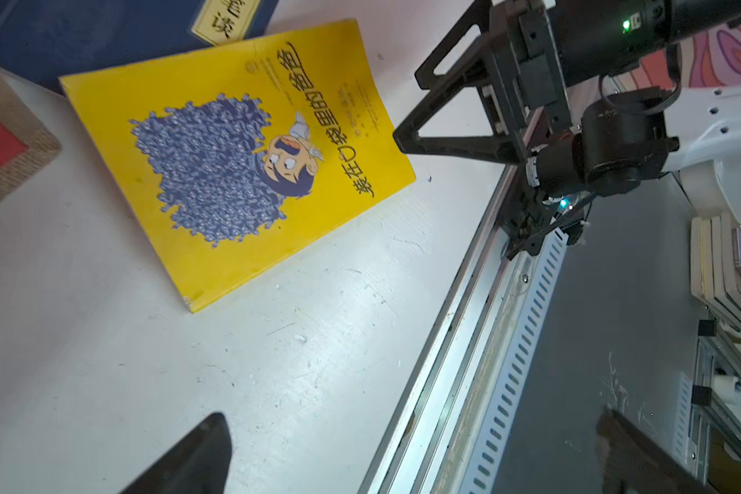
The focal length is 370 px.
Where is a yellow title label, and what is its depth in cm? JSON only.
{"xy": [229, 7], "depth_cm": 27.7}
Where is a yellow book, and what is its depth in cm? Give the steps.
Location: (244, 133)
Edge pixels: (126, 196), (366, 59)
Size in pixels = √((366 − 126)² + (196 − 59)²) = 276 px
True size ≈ 20.5 cm
Depth = focal length × true size ÷ size in pixels = 370 × 20.5 ÷ 276 = 27.5 cm
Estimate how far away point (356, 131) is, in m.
0.317
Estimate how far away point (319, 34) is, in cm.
29.6
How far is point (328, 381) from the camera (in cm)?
28.6
